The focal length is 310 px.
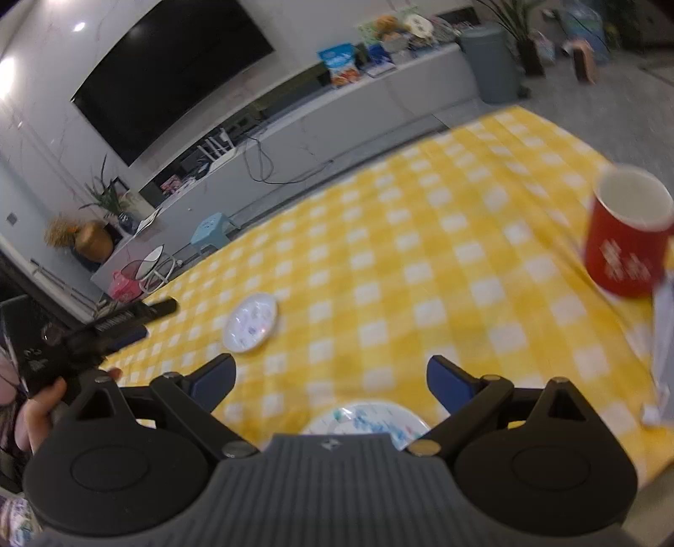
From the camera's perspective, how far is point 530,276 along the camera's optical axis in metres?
0.282

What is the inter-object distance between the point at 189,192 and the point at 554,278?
1970 mm

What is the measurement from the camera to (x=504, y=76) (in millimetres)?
1158

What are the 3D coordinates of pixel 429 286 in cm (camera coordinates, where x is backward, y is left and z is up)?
(-34.4, -10.8, -0.3)

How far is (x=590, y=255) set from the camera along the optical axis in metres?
0.222

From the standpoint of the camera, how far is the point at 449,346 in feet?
0.946

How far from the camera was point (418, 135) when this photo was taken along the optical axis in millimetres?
1441

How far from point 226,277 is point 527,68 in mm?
1983

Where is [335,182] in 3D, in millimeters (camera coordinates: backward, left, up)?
(-1536, -12, 508)

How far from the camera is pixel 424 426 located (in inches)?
9.17

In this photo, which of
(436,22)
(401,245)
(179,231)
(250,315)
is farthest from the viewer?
(179,231)

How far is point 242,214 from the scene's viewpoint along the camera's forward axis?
1859 millimetres

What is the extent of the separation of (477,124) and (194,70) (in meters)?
1.661

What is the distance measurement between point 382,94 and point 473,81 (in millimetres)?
534

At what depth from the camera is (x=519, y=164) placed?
0.381 m

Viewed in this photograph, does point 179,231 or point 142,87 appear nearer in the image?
point 142,87

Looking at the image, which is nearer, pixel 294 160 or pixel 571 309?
pixel 571 309

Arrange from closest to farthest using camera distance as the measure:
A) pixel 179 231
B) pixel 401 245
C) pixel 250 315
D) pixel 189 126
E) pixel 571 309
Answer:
pixel 571 309 < pixel 401 245 < pixel 250 315 < pixel 189 126 < pixel 179 231

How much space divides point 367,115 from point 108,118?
1.652m

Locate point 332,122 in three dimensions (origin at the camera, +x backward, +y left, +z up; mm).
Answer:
(-1562, 1, 879)

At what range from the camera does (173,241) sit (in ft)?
6.586

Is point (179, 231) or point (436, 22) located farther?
point (179, 231)

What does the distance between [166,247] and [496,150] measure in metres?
2.171
